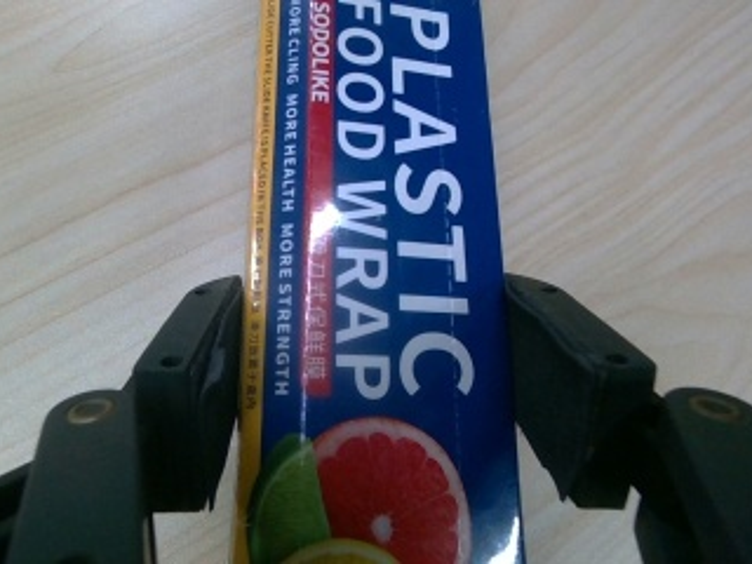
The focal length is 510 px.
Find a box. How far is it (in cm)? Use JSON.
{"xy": [379, 478], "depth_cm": 8.0}
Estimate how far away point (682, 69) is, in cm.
18.0
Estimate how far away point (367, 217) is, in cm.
9.4
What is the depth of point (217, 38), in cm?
16.8
